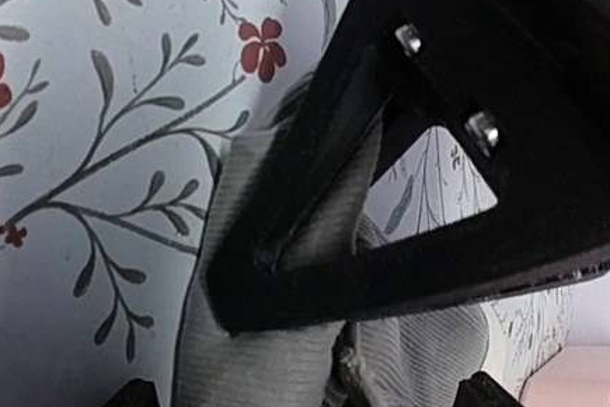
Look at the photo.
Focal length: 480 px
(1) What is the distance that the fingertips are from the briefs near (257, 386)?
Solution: 1.1 cm
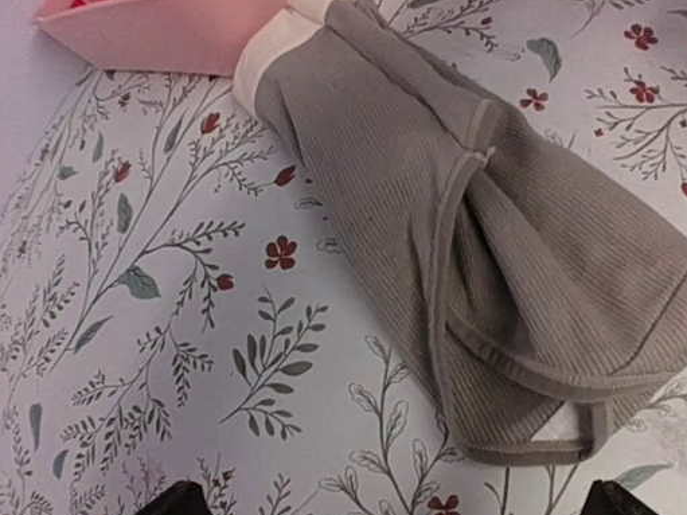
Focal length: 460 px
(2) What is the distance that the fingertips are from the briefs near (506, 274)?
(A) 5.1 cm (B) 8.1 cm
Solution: (B)
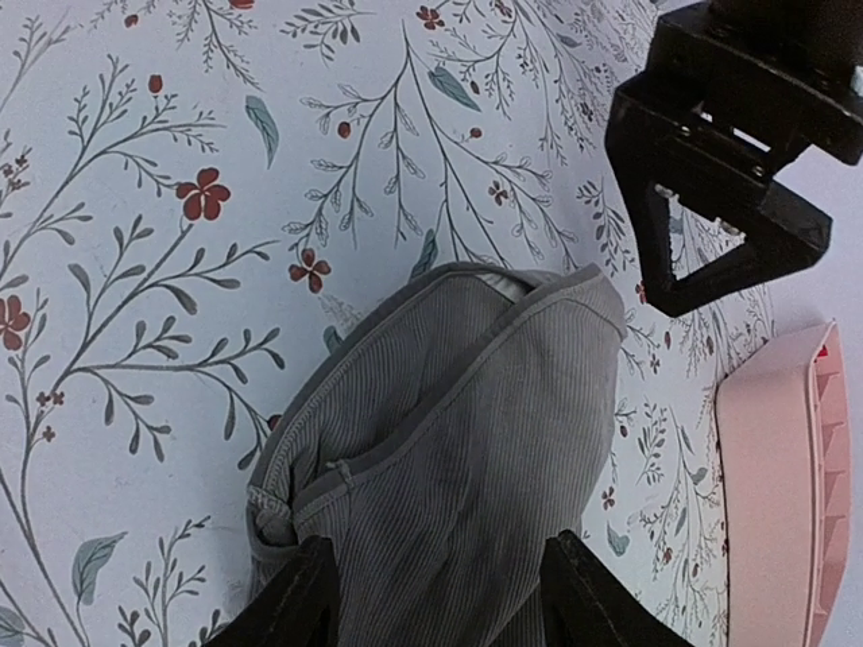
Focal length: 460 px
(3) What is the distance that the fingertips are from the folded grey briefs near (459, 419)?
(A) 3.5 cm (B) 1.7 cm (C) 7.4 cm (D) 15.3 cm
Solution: (C)
